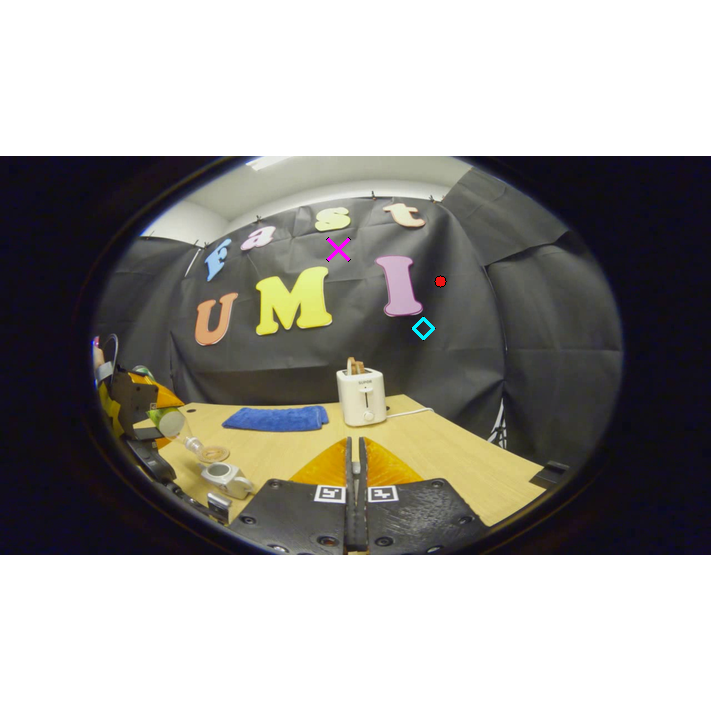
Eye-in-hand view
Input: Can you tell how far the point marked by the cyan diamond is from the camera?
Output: Approx. 691 millimeters
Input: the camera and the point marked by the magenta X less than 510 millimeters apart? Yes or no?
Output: No
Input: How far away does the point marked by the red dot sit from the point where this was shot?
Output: Approx. 633 millimeters
